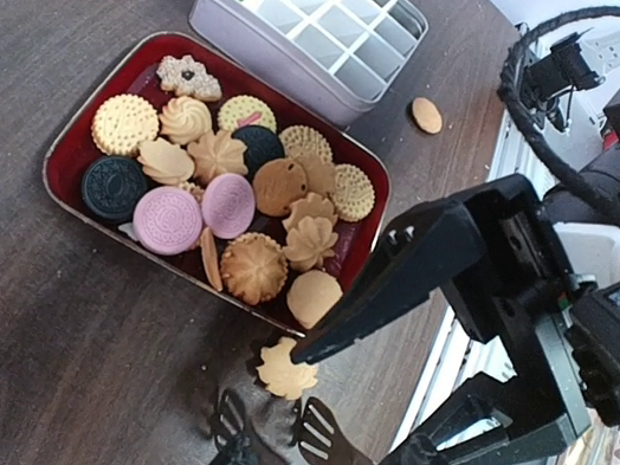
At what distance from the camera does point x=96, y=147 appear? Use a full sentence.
In this image, the depth of point x=96, y=147 is roughly 24.7cm.
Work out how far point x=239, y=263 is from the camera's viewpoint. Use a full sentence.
Point x=239, y=263 lies at roughly 25.6cm from the camera.
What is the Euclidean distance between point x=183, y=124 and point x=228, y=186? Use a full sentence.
The vector from point x=183, y=124 to point x=228, y=186 has a length of 5.9cm.
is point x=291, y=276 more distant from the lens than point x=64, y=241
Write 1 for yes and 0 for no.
1
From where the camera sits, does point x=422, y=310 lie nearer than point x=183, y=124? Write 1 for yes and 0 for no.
0
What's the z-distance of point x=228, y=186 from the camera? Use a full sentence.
The distance between the lens and point x=228, y=186 is 26.4cm.
